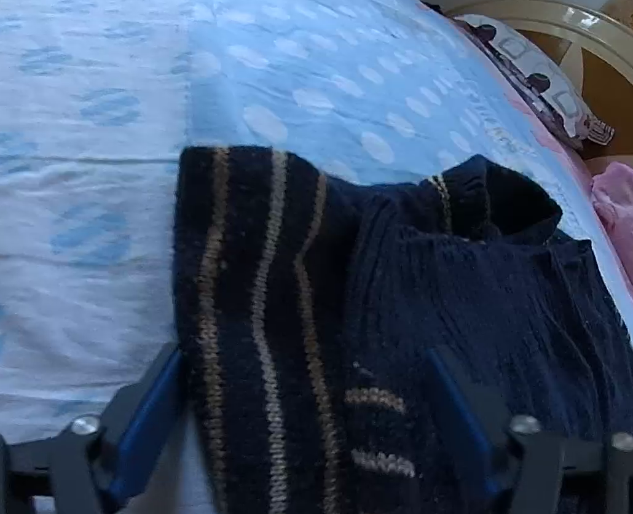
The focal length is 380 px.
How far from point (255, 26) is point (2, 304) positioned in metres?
0.263

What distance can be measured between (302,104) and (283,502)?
0.700ft

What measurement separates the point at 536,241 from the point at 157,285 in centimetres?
25.8

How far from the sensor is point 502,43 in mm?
950

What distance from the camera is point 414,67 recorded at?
40.2 cm

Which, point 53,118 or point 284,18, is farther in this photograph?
point 284,18

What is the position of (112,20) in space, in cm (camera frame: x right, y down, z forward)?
(-12.5, -14.4, 17.1)

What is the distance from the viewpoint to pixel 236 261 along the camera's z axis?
11.4 centimetres

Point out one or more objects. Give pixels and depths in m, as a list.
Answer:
- bed sheet (40, 139): 0.115 m
- navy knit sweater (471, 312): 0.161 m
- patterned pillow (538, 77): 0.875 m

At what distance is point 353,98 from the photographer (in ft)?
0.869

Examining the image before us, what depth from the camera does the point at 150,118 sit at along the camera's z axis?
15.1 cm

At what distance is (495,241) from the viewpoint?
21.6 cm

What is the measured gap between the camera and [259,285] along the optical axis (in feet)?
0.379

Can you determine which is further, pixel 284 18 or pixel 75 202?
pixel 284 18

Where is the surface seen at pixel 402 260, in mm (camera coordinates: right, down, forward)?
(35, 1, 150)

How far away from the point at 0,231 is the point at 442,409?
0.149m

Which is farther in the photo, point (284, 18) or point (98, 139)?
point (284, 18)

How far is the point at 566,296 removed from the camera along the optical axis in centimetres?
21.9
